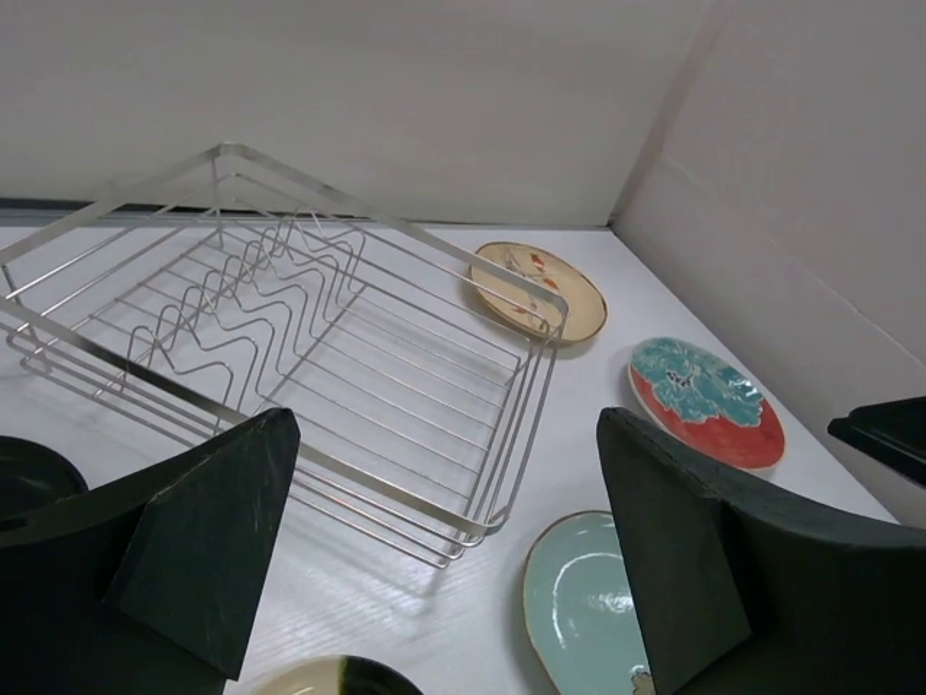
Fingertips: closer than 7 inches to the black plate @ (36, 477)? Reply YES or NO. NO
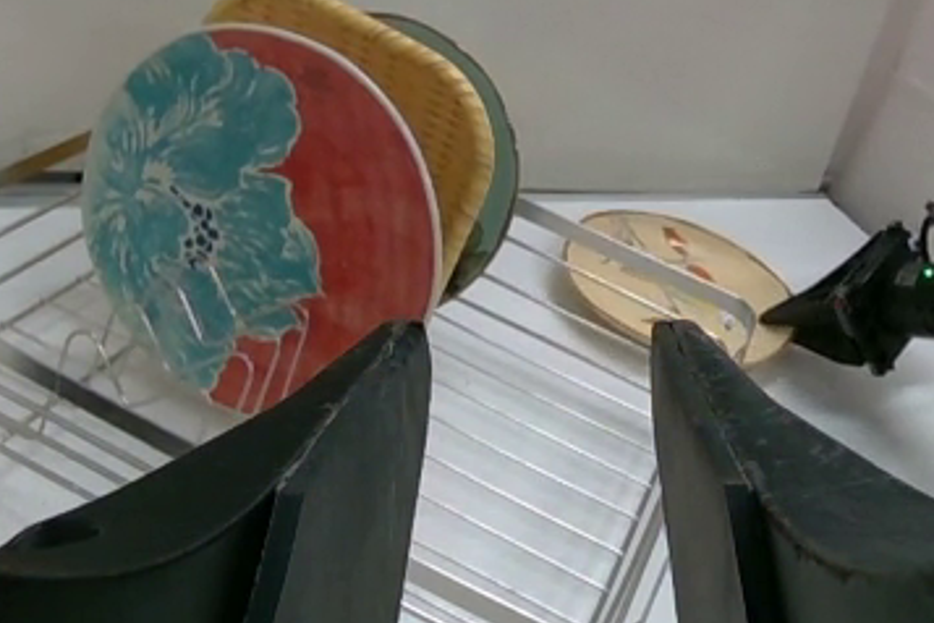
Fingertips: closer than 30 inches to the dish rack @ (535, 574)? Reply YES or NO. YES
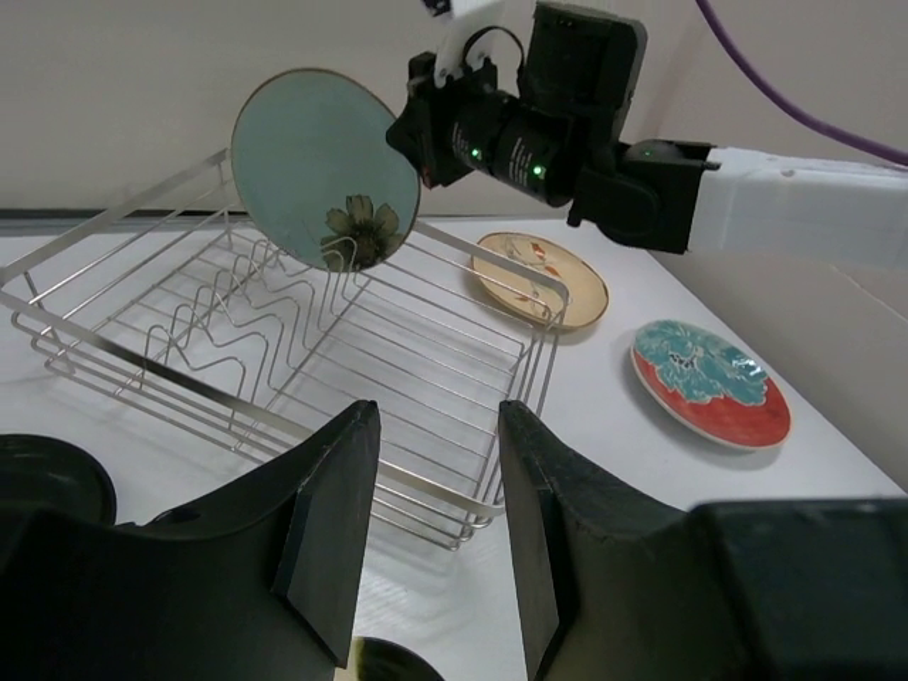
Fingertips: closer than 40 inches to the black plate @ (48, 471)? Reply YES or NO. YES
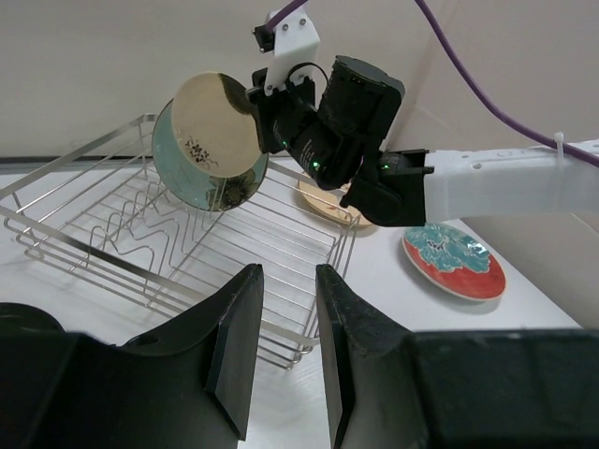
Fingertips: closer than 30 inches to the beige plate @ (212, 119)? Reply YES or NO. YES
